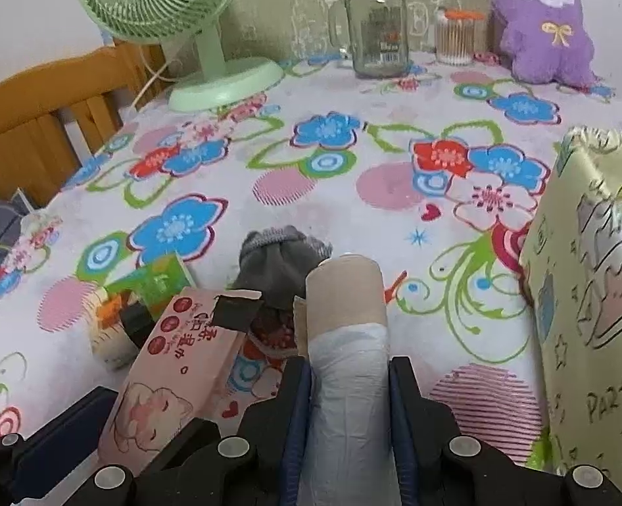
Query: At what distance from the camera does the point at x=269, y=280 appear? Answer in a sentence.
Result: I'd say 0.201 metres.
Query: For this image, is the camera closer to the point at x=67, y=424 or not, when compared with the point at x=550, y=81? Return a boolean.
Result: true
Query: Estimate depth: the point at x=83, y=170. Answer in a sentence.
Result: That's 0.447 metres.
